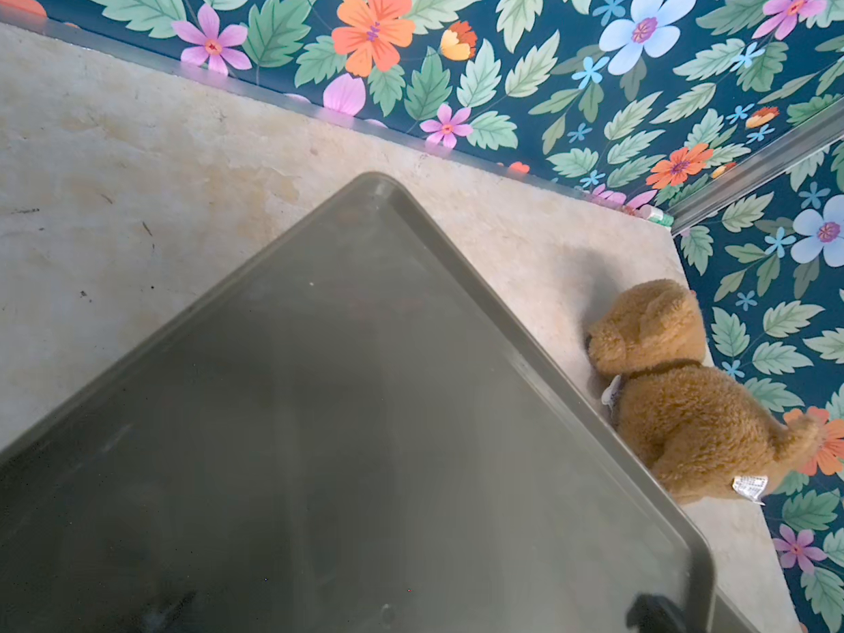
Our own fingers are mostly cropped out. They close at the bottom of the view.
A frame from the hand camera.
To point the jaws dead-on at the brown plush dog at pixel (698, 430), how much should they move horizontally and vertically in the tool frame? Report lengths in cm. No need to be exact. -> right: 26 centimetres / down: 16 centimetres
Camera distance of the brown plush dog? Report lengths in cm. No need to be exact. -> ~43 centimetres
